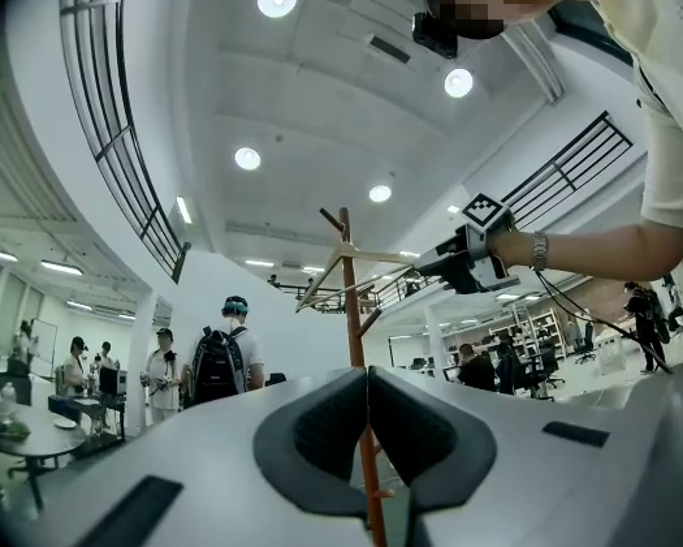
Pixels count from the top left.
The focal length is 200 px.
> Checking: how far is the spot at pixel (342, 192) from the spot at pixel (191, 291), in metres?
~5.024 m
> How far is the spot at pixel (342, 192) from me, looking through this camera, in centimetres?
~608.9 cm
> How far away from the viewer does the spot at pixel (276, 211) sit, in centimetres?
~663.2 cm
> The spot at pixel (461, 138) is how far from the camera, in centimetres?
~425.4 cm
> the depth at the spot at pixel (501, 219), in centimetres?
~25.5 cm
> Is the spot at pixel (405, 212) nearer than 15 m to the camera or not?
yes
